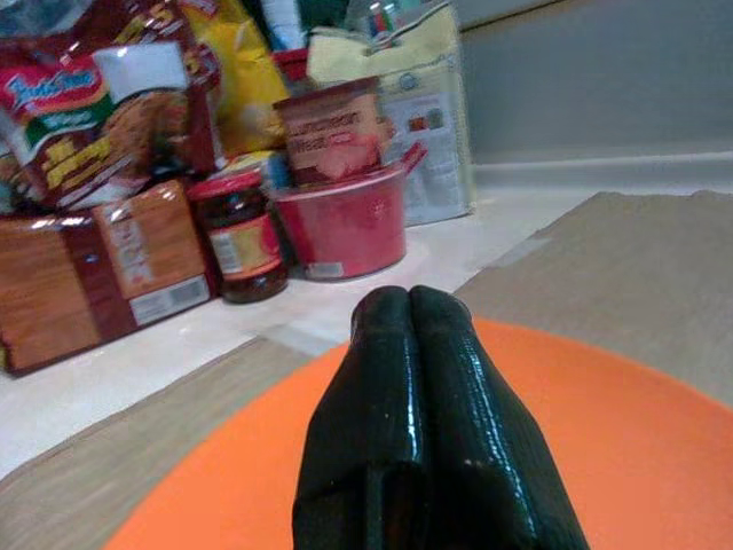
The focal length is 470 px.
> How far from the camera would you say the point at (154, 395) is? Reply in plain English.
The distance between the lens and the point at (154, 395) is 29.3 centimetres.
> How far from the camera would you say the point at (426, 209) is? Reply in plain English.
The distance between the lens and the point at (426, 209) is 54.3 centimetres.
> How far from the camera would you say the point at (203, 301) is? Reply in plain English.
The distance between the lens and the point at (203, 301) is 43.6 centimetres.
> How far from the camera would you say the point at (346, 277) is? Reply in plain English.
The distance between the lens and the point at (346, 277) is 42.6 centimetres.
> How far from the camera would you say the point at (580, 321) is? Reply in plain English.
The distance between the lens and the point at (580, 321) is 27.6 centimetres.
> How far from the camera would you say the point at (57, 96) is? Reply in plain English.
The distance between the lens and the point at (57, 96) is 35.4 centimetres.
